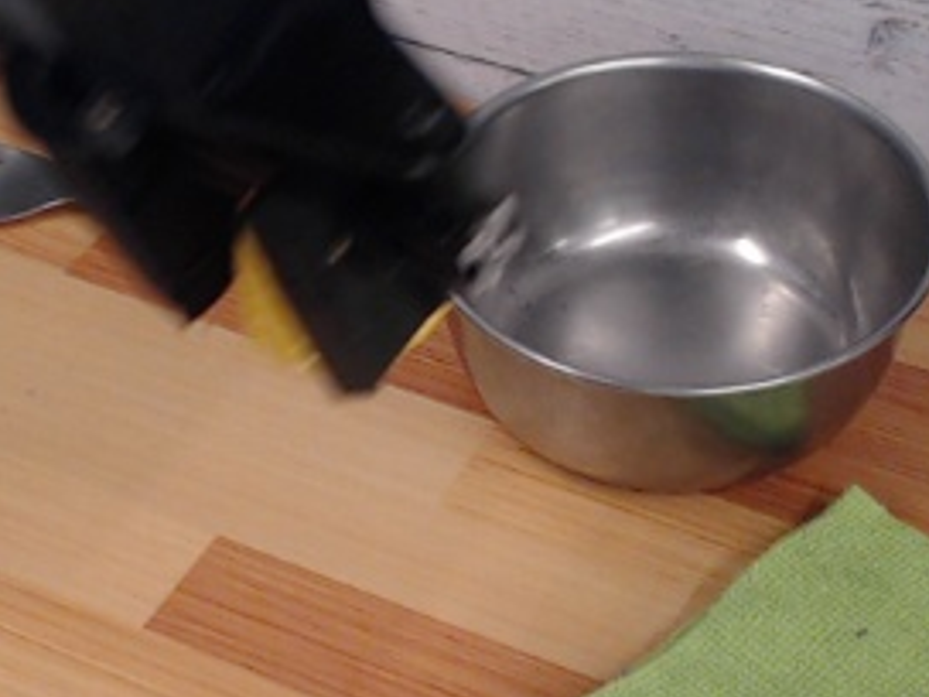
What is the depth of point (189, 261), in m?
0.36
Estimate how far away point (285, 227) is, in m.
0.30
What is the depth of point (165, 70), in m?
0.29
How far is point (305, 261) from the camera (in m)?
0.30
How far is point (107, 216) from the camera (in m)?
0.34
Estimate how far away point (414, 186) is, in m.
0.30
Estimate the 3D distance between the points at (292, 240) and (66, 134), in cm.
4.6
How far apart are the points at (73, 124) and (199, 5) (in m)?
0.05
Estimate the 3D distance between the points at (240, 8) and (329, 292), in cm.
4.3
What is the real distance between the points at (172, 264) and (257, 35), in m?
0.07
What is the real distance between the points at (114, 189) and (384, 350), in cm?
5.0
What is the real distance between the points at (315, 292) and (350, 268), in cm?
0.8
